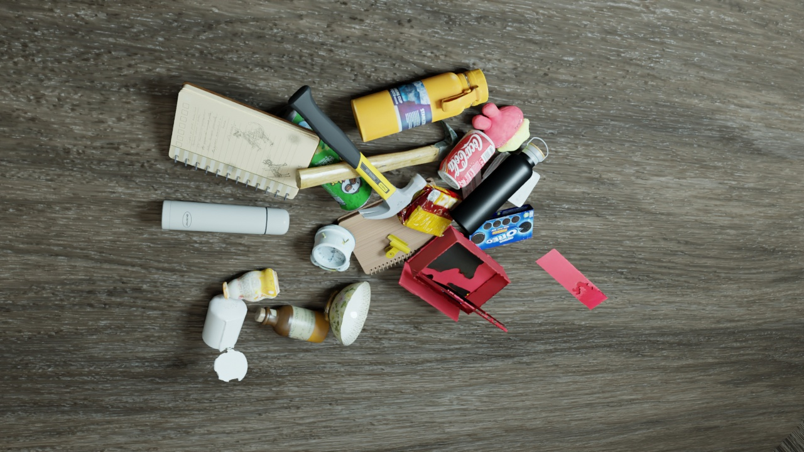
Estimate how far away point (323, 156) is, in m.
0.989
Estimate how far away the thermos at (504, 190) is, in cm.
112.8
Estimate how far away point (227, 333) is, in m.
1.150
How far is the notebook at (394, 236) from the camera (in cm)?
120.2
